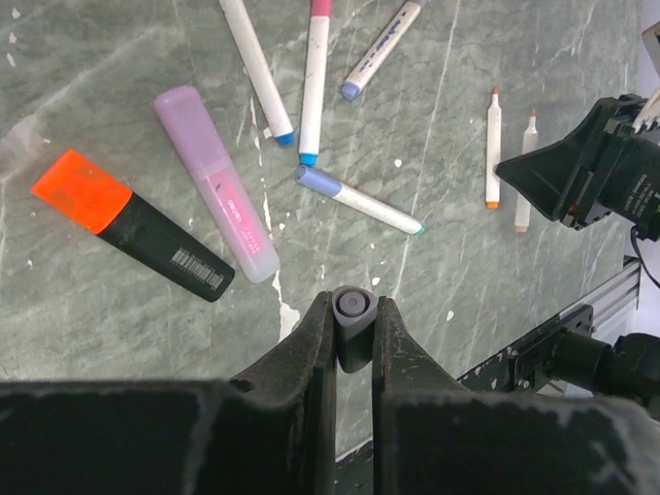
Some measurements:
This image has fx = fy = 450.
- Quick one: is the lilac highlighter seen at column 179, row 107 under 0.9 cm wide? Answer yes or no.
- No
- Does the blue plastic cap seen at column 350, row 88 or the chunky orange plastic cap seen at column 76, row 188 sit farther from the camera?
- The blue plastic cap
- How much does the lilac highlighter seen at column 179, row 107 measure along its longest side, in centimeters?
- 11.6 cm
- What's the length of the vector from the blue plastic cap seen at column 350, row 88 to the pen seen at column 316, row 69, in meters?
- 0.029 m
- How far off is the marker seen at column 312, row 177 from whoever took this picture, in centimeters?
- 29.1 cm
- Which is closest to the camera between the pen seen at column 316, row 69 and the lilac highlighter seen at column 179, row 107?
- The lilac highlighter
